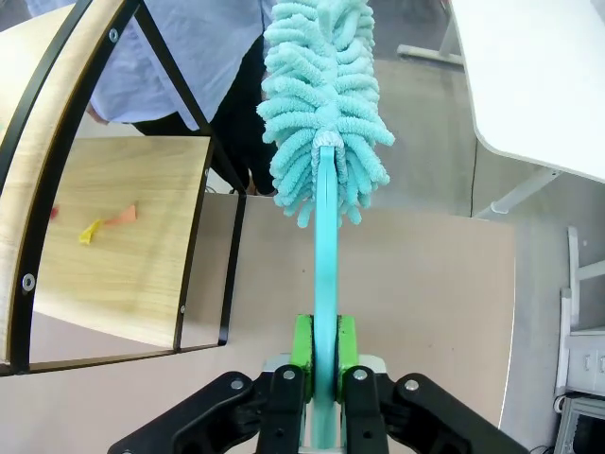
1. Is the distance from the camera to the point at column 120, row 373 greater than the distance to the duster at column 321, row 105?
Yes
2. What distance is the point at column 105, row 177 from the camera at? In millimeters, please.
The point at column 105, row 177 sits about 311mm away.
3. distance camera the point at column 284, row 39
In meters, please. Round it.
It's about 0.15m away.
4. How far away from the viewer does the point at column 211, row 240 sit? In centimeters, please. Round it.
45cm, roughly.
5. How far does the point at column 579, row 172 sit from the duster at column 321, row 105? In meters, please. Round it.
The distance is about 0.60m.
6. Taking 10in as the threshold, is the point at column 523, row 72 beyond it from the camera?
Yes
